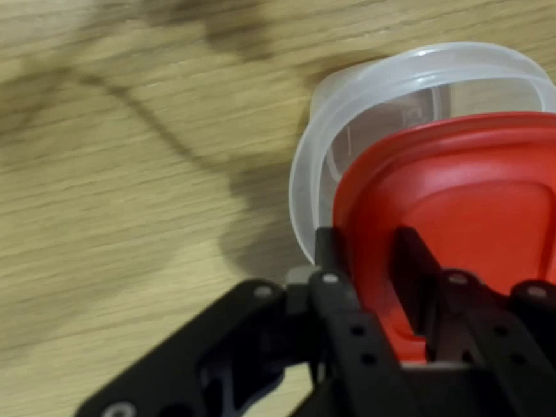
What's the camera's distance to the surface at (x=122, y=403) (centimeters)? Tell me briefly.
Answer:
The surface at (x=122, y=403) sits about 8 centimetres away.
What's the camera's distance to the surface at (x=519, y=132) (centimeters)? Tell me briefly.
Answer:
The surface at (x=519, y=132) sits about 15 centimetres away.
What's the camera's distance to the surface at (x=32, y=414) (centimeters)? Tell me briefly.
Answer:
The surface at (x=32, y=414) sits about 35 centimetres away.
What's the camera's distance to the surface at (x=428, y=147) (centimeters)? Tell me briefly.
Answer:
The surface at (x=428, y=147) sits about 15 centimetres away.
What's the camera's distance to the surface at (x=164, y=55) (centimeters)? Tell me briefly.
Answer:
The surface at (x=164, y=55) sits about 22 centimetres away.
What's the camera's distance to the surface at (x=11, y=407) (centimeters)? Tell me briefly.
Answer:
The surface at (x=11, y=407) sits about 34 centimetres away.
